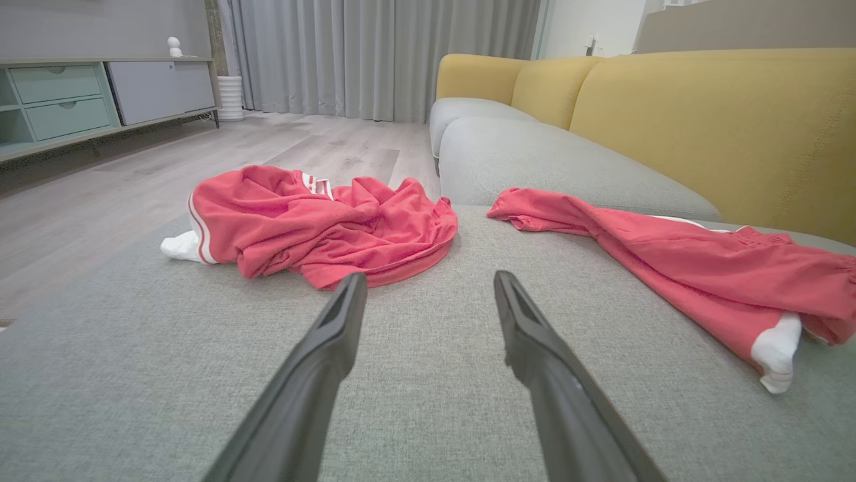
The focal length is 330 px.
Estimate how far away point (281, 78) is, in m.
3.378
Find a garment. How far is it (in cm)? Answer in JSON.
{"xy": [741, 278], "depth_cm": 25.0}
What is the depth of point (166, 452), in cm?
15.3
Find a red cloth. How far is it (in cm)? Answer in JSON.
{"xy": [271, 223], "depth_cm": 25.0}
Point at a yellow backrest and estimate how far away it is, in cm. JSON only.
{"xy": [732, 118], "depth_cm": 73.1}
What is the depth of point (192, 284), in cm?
26.4
